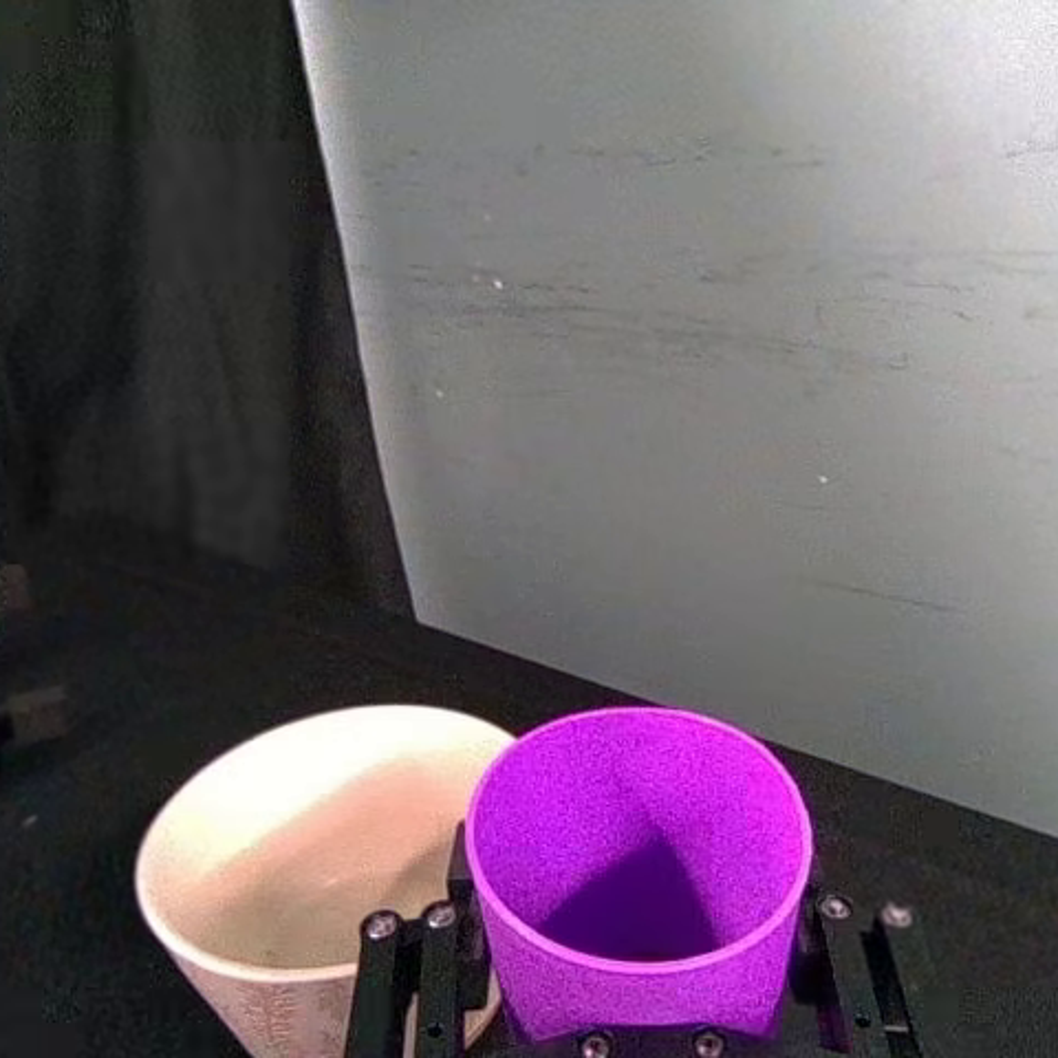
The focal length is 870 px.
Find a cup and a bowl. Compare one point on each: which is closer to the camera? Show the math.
Cup: at (638, 847), depth ≈ 16.0 cm
Bowl: at (296, 847), depth ≈ 33.7 cm
Depths: 16.0 < 33.7
Closer to the camera: cup
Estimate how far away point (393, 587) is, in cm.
91.2
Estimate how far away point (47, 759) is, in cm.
45.5
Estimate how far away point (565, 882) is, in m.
0.16
